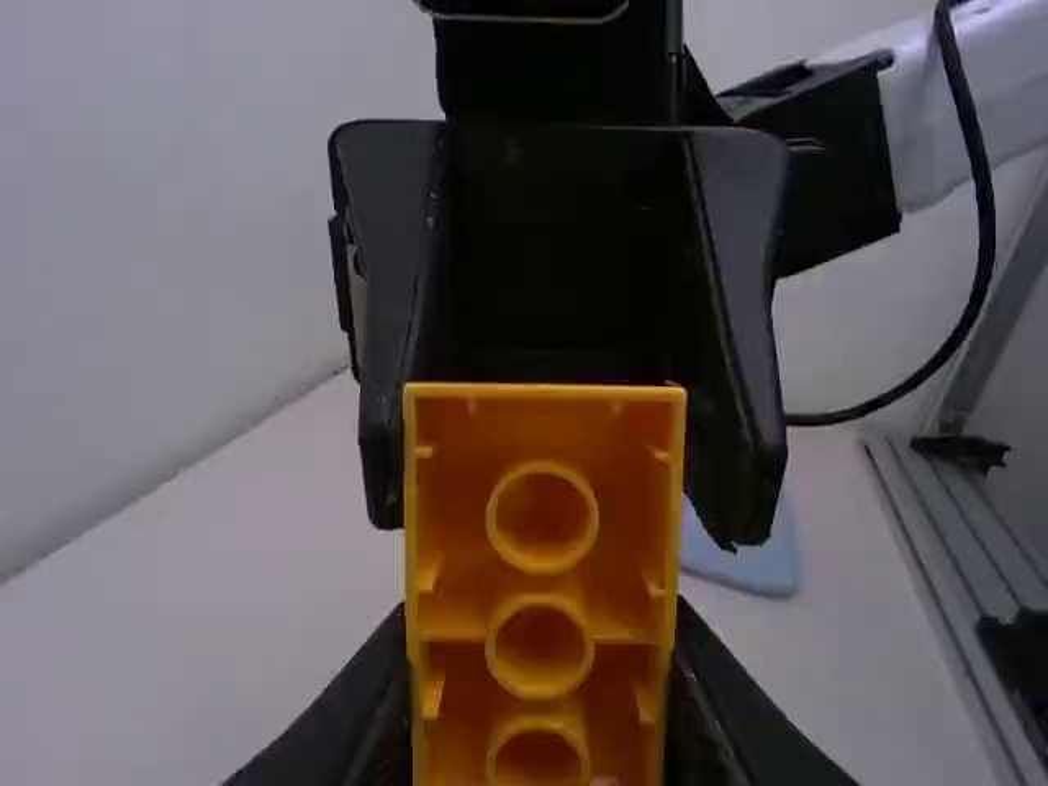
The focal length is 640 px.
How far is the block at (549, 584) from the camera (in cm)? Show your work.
Physical size ≈ 3.1 cm
Endpoints: (406, 584), (677, 584)
Apparent size = 677 - 406 = 271 px
Depth = focal length × physical size / apparent size = 640 × 3.1 / 271 = 7.3 cm
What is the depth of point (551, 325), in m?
0.15
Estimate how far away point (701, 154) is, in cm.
11.7
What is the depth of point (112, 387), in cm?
50.5
